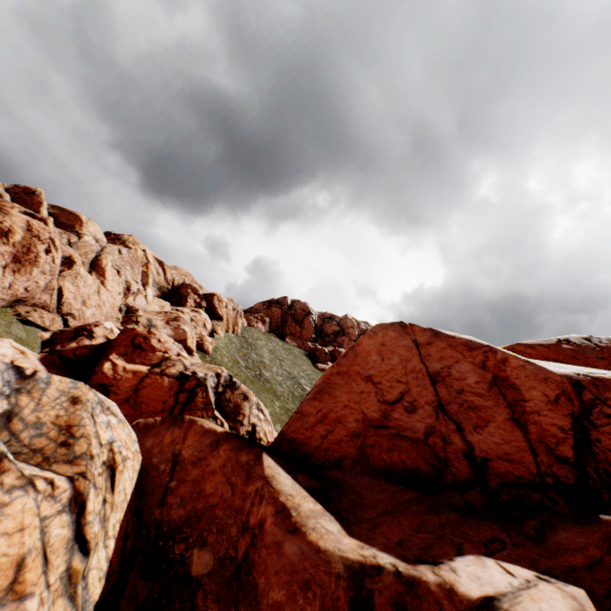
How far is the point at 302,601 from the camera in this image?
7.73 metres

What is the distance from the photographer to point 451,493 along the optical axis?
15.4 m

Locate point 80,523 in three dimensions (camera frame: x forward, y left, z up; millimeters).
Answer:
(7719, 5681, -5512)

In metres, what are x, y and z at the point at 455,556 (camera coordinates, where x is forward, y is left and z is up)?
(8.63, -4.25, -7.08)

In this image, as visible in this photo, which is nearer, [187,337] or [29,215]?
[29,215]

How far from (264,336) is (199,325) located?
68.4 ft

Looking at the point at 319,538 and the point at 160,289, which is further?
the point at 160,289

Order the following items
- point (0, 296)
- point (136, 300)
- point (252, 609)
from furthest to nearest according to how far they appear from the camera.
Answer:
point (136, 300) → point (0, 296) → point (252, 609)

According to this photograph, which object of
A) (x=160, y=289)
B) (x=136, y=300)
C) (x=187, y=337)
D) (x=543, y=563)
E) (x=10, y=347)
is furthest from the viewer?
(x=160, y=289)

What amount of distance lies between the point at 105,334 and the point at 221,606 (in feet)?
54.7

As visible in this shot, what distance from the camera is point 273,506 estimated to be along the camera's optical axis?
31.2 ft

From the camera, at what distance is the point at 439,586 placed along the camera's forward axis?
24.9ft

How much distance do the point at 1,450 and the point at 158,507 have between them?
623 centimetres

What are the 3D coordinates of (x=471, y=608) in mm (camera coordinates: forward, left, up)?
(7043, -3819, -6988)

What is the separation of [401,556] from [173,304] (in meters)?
43.4

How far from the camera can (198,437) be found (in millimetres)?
13266

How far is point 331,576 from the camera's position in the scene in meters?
7.95

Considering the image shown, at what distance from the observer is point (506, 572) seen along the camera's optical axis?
26.7 feet

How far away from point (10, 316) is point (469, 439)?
84.4 ft

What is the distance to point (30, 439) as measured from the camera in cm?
796

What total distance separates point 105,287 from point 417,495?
26.0 meters

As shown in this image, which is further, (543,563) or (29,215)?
(29,215)

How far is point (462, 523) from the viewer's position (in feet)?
34.8
